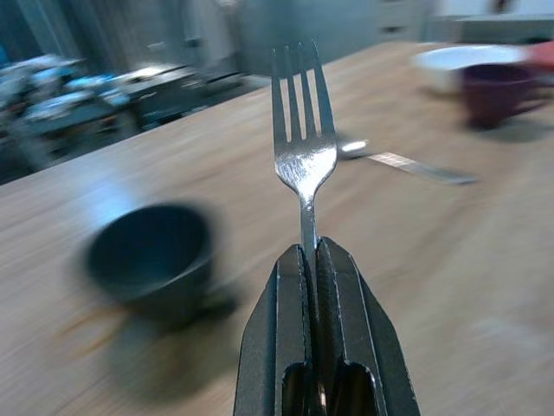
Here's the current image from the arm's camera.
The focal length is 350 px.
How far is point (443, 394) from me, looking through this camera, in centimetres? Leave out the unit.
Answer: 18
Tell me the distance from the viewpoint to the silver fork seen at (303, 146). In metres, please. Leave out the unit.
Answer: 0.13
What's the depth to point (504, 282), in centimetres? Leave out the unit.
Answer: 24
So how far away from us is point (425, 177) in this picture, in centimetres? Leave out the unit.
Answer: 36
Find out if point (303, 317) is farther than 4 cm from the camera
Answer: yes
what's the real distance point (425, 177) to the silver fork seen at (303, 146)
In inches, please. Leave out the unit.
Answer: 10
